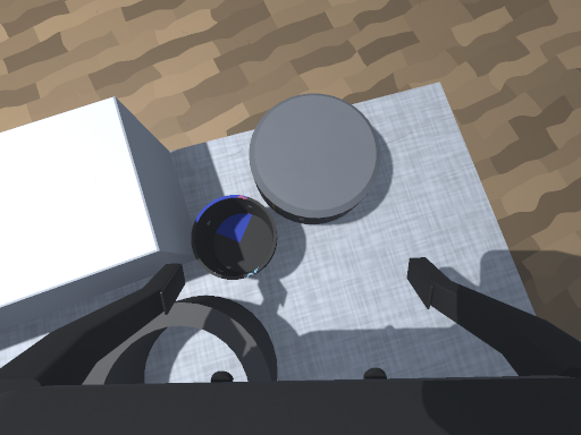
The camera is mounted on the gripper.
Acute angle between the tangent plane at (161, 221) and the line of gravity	0°
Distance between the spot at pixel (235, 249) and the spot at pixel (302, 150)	83 mm
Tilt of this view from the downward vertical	10°
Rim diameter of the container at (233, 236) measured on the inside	46 mm
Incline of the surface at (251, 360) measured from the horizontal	0°
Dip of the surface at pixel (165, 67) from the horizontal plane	0°
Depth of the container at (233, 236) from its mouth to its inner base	37 mm
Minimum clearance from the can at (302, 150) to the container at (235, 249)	6 mm
